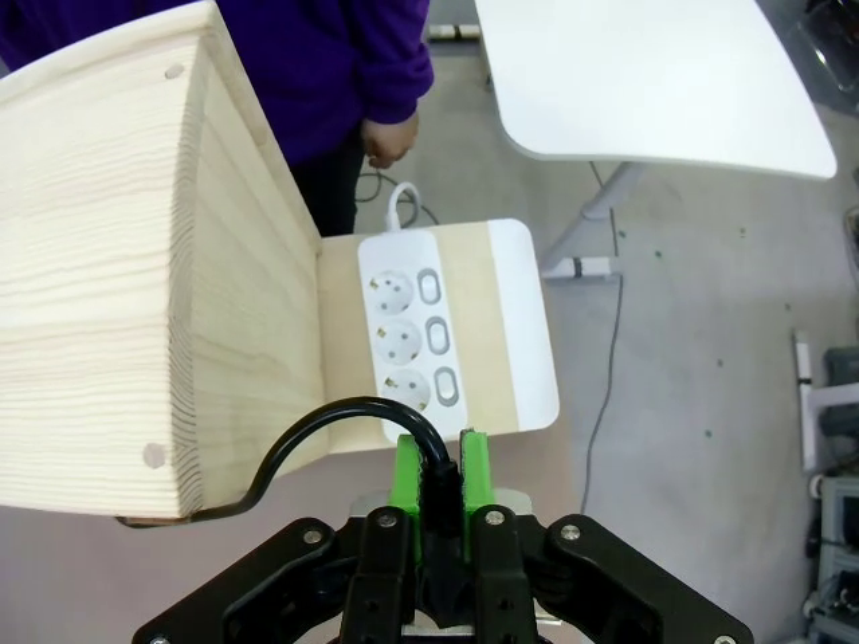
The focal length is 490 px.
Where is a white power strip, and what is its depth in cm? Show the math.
Pixel: (416, 361)
Edges: (371, 344), (453, 329)
Apparent size = √((453 - 371)² + (344 - 329)²) = 83 px
Actual size ≈ 6.8 cm
Distance = focal length × actual size / apparent size = 490 × 6.8 / 83 = 40.1 cm
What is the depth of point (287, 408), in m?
0.282
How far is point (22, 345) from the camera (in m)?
0.131
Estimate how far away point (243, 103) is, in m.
0.208
